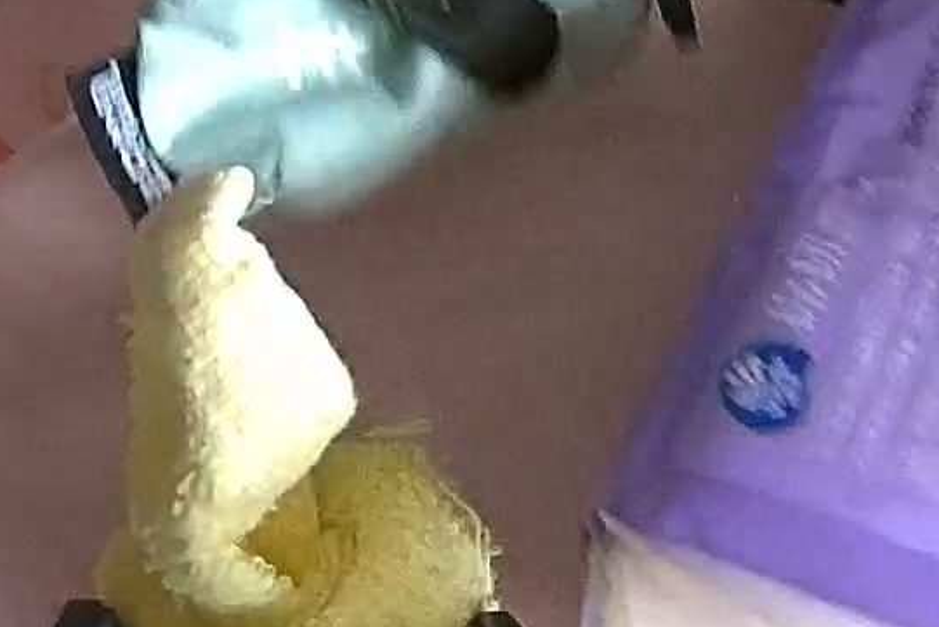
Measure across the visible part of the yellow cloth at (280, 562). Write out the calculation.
Physical size ≈ 4.0 cm
Edges: (99, 568), (489, 557)
Size in pixels = √((489 − 99)² + (568 − 557)²) = 390 px
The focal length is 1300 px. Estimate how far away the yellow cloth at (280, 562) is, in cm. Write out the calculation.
Depth = focal length × physical size / size in pixels = 1300 × 4.0 / 390 = 13.3 cm
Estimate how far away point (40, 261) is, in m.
0.264
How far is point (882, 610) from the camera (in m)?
0.117
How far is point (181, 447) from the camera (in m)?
0.125
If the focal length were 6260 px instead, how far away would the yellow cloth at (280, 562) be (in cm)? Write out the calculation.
Depth = focal length × physical size / size in pixels = 6260 × 4.0 / 390 = 64.2 cm
